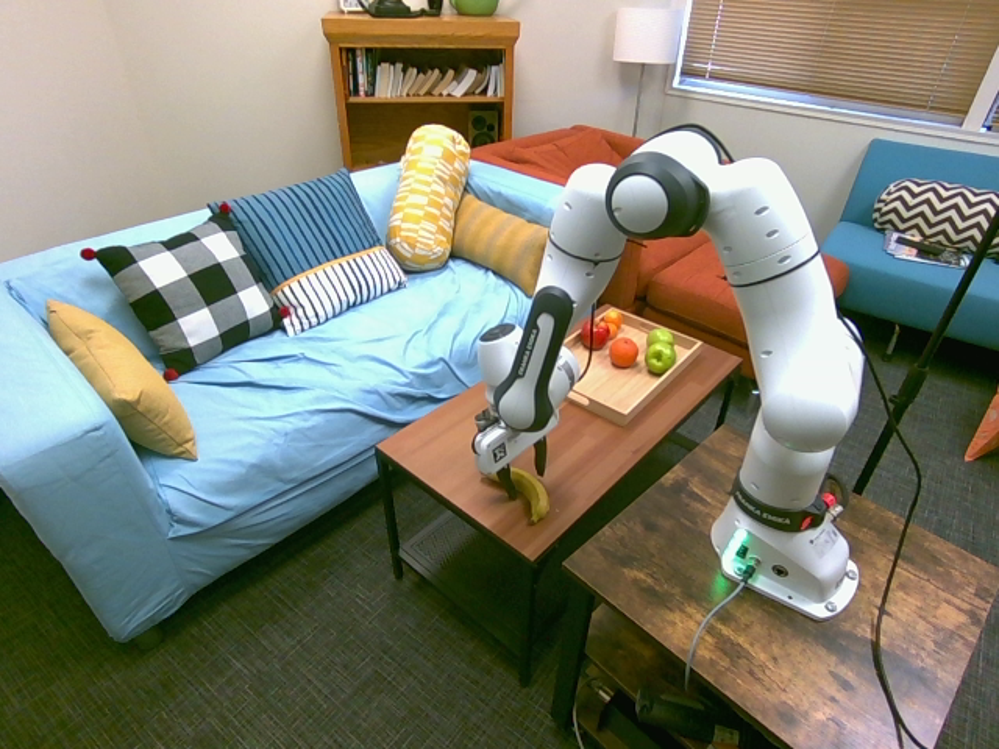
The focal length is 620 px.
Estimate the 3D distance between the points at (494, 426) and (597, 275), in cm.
36.8
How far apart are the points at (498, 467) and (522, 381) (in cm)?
24.4
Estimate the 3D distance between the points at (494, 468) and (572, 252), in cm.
44.5
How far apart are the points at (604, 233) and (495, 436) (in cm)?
43.2
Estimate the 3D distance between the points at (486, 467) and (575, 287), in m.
0.396
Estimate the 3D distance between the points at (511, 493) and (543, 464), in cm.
9.4
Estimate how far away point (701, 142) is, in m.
0.783
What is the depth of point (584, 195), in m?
0.840
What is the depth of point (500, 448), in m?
1.138
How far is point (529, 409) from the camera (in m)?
0.970
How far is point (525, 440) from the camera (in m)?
1.177
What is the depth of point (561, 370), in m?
1.021
